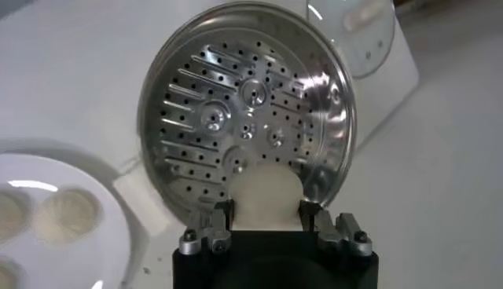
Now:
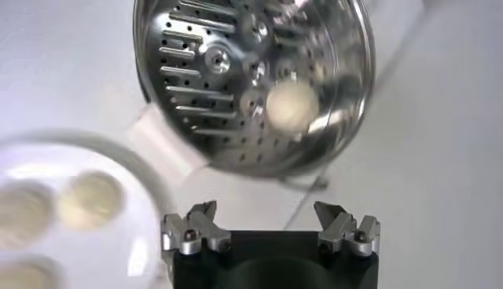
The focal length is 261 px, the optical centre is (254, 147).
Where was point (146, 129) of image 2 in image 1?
[133, 183]
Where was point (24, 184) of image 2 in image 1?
[6, 190]
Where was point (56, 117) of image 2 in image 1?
[51, 130]
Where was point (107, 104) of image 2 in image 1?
[103, 125]
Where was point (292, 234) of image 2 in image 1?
on the gripper
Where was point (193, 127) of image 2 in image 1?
[177, 176]
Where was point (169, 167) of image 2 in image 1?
[147, 218]
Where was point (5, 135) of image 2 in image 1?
out of view
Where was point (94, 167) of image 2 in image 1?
[78, 184]
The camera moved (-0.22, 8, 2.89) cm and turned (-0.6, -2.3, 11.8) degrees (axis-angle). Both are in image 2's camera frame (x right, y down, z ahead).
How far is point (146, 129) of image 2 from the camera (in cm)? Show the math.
Same point in image 1: (133, 183)
Lens distortion: small
Corrected for the turn = (133, 183) rotated by (0.6, 2.3, -11.8) degrees = (155, 202)
Disparity in y = 202 − 129 = 73 px
Pixels from centre = 202 − 147 = 55 px
Depth = (focal length × move down − pixels from centre × move ahead) / disparity = (261 × 8 − 55 × 2.89) / 73 = (2088 − 158.95) / 73 = 1929.05 / 73 = 26.4 cm
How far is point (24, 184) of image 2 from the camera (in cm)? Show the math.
Same point in image 1: (6, 190)
Lens distortion: small
Corrected for the turn = (6, 190) rotated by (0.6, 2.3, -11.8) degrees = (39, 233)
Disparity in y = 233 − 184 = 49 px
Pixels from centre = 233 − 147 = 86 px
Depth = (focal length × move down − pixels from centre × move ahead) / disparity = (261 × 8 − 86 × 2.89) / 49 = (2088 − 248.54) / 49 = 1839.46 / 49 = 37.5 cm
